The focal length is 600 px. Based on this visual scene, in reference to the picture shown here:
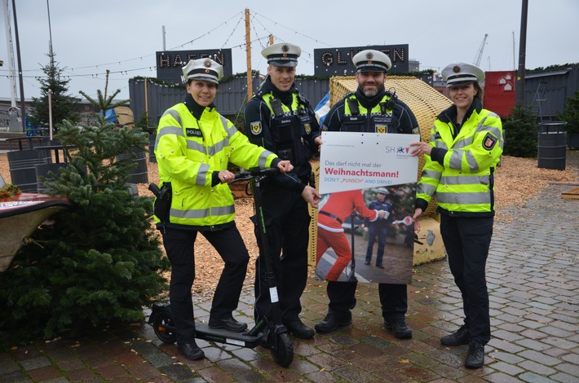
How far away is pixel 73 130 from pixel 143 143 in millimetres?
557

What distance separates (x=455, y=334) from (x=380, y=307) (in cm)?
101

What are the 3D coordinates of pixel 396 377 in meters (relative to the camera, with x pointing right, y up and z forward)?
(0.72, -1.25, 4.04)

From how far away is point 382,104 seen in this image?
15.4 ft

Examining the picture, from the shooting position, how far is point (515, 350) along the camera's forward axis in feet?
14.7

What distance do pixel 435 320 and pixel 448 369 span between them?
1.03 meters

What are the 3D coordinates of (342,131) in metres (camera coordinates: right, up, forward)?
(0.41, 0.46, 4.64)

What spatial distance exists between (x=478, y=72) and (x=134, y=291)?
10.1 ft

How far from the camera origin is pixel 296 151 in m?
4.71

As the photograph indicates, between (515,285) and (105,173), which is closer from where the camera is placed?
(105,173)

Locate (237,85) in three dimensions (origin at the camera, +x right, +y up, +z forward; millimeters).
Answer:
(-2249, 4623, 26109)

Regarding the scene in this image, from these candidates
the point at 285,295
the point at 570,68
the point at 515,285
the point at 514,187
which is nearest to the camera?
the point at 285,295

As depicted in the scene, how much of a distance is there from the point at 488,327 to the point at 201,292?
2.94 m

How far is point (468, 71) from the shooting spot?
4320mm

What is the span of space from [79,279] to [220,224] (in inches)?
45.9

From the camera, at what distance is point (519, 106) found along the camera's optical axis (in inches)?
750

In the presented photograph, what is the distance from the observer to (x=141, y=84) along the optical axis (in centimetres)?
2731

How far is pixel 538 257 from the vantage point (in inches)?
291

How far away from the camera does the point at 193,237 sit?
4.45m

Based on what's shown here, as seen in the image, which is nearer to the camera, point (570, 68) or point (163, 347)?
point (163, 347)

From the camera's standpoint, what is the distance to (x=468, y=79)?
14.1 feet

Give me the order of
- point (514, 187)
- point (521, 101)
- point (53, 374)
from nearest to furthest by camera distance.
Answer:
1. point (53, 374)
2. point (514, 187)
3. point (521, 101)

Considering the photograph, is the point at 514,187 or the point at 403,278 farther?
the point at 514,187
